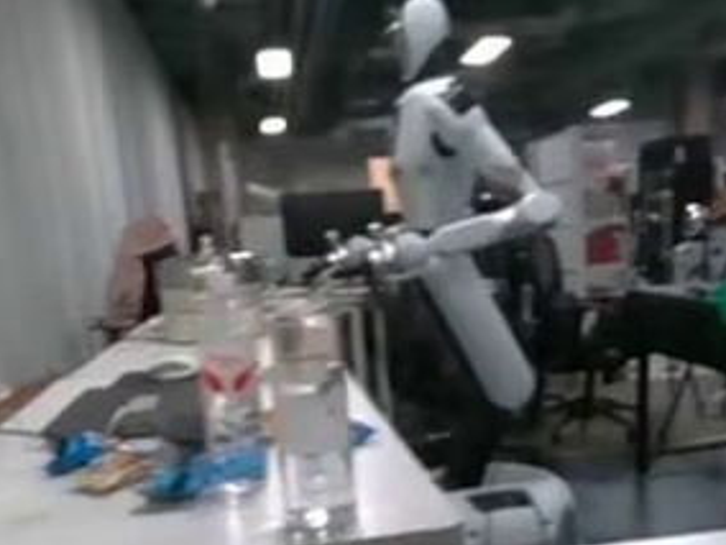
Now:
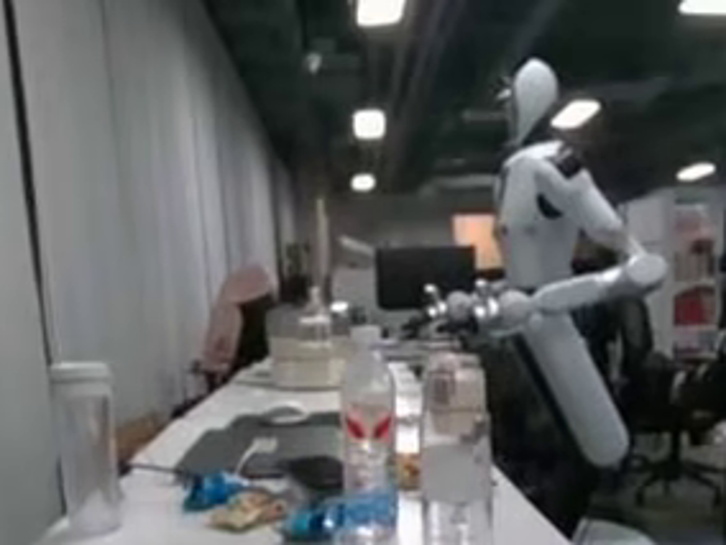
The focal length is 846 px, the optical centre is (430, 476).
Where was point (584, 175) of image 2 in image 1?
[476, 112]
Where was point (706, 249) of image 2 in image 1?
[619, 186]
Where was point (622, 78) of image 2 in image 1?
[532, 11]
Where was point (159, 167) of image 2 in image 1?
[45, 112]
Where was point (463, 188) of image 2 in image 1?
[378, 129]
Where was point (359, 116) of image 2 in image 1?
[262, 55]
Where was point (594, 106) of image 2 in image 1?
[505, 42]
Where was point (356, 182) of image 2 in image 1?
[265, 126]
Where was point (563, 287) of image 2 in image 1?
[459, 228]
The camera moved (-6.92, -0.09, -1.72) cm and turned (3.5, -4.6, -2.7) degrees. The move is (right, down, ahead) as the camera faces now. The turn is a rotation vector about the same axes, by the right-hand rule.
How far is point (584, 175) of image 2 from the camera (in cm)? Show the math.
In image 1: (476, 112)
Lens distortion: small
Without the rotation = (476, 112) rotated by (-3.5, 4.6, 2.7) degrees = (558, 173)
Shift in x = 558 - 584 = -26 px
Pixels from centre = 558 - 430 = 128 px
Depth = (focal length × move right - pixels from centre × move ahead) / shift = (846 × (-6.92) - 128 × (-1.72)) / (-26) = (-5854.32 - (-220.16)) / (-26) = -5634.16 / (-26) = 216.7 cm
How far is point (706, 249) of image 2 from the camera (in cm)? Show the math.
In image 1: (619, 186)
Lens distortion: small
Without the rotation = (619, 186) rotated by (-3.5, 4.6, 2.7) degrees = (700, 248)
Shift in x = 700 - 706 = -6 px, too small to triangulate
Depth ≈ 517.0 cm
